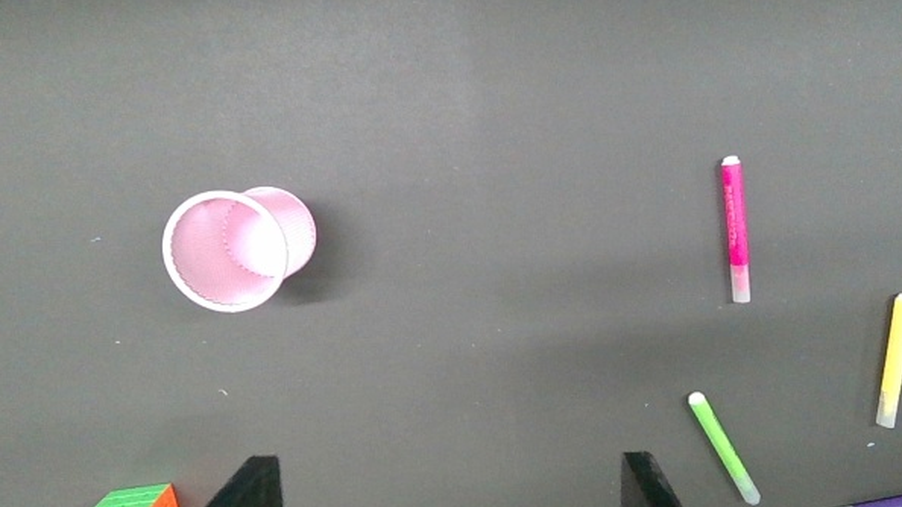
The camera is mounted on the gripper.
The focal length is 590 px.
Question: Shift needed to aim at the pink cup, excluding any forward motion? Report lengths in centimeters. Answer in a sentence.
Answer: That's 21.4 cm left and 5.4 cm up.

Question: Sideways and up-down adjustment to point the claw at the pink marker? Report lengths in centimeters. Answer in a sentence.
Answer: I'd say 22.5 cm right and 10.3 cm up.

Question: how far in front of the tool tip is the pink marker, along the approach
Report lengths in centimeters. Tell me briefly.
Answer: About 36.4 cm along the axis.

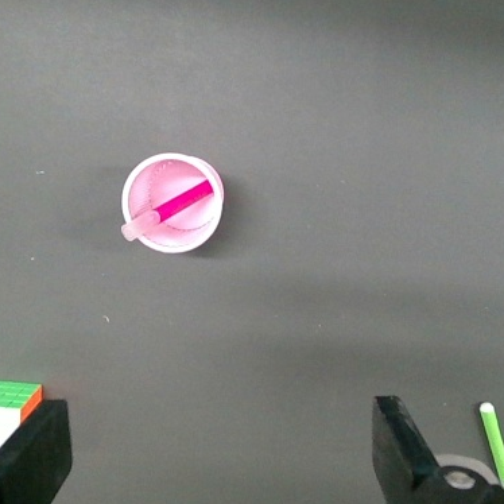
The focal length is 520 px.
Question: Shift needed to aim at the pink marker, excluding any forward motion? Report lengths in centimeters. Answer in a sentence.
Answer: That's 8.5 cm left and 4.9 cm up.

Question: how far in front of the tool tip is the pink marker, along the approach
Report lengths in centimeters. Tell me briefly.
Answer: About 31.8 cm along the axis.

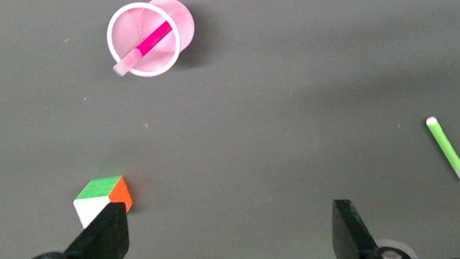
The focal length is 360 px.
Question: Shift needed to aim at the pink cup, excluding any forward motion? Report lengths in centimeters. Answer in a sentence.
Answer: That's 15.2 cm left and 13.0 cm up.

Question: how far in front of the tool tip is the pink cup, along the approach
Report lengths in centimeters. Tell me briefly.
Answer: About 33.5 cm along the axis.

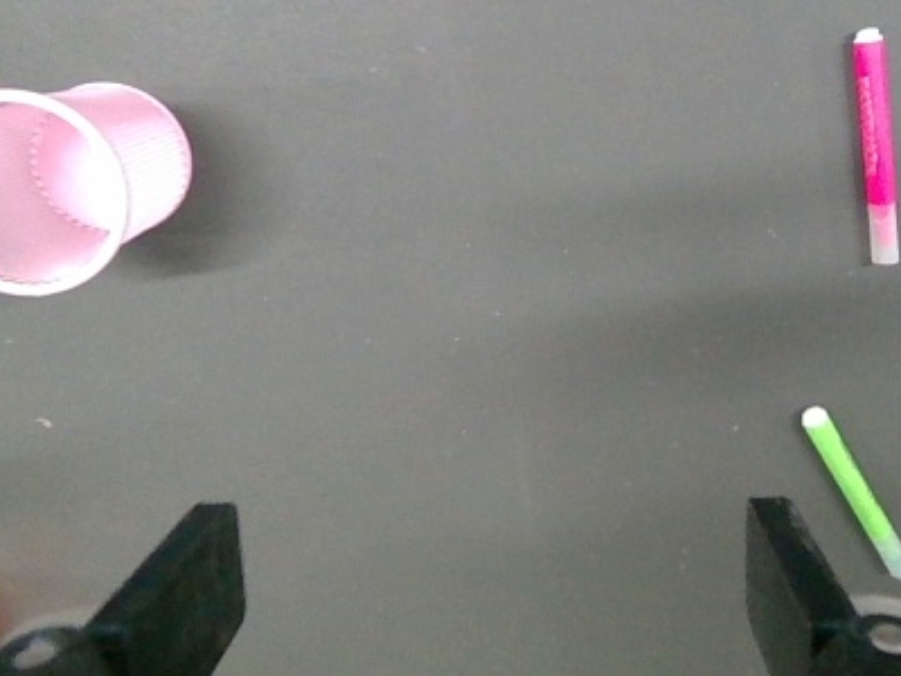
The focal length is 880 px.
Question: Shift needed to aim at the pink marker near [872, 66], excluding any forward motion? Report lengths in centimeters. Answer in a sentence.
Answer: That's 18.4 cm right and 12.3 cm up.

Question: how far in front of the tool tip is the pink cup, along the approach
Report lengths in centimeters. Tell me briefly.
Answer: About 28.4 cm along the axis.

